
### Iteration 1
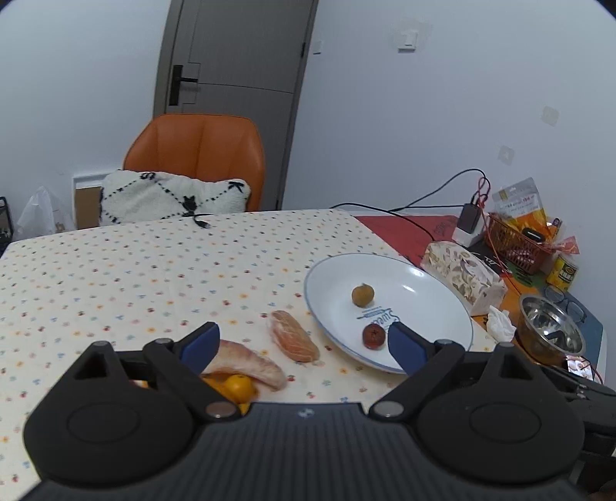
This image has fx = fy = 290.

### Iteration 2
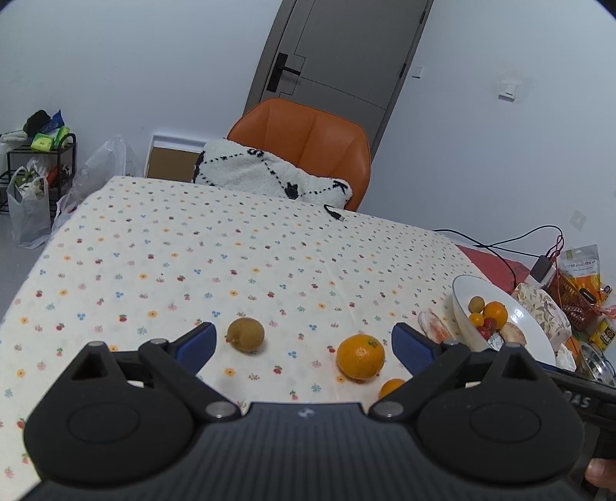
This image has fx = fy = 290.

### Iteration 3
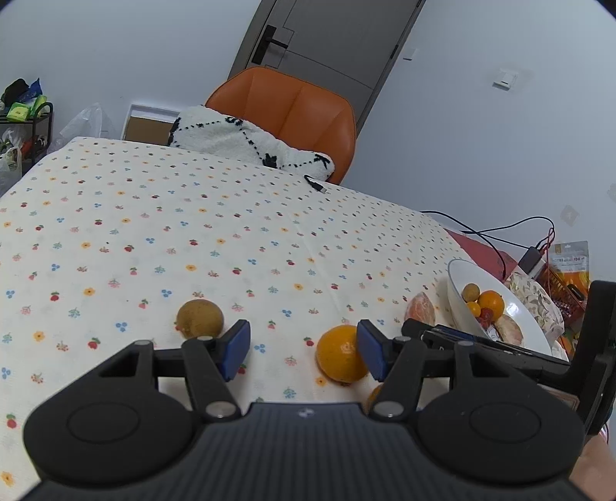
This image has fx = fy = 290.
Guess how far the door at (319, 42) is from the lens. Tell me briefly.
The camera is 49.2 in from the door at (319, 42).
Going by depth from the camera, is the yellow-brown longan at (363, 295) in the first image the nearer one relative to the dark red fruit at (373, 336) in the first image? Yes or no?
No
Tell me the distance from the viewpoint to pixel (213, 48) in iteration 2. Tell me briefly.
45.6 in or so.
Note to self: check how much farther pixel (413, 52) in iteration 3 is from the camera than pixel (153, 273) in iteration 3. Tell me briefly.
About 42.9 in.
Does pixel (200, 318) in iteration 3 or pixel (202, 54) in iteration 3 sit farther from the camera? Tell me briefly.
Pixel (202, 54) in iteration 3 is the more distant one.
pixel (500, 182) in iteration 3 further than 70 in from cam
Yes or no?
No
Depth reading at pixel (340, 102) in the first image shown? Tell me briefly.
Looks like 50.9 in.
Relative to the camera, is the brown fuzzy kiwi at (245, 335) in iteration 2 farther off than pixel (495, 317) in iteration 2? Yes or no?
No
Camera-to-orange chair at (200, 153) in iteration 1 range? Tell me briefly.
It's about 33.5 in away.
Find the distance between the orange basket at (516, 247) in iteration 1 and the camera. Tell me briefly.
That's 22.9 in.
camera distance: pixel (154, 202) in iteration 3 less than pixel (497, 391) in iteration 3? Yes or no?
No
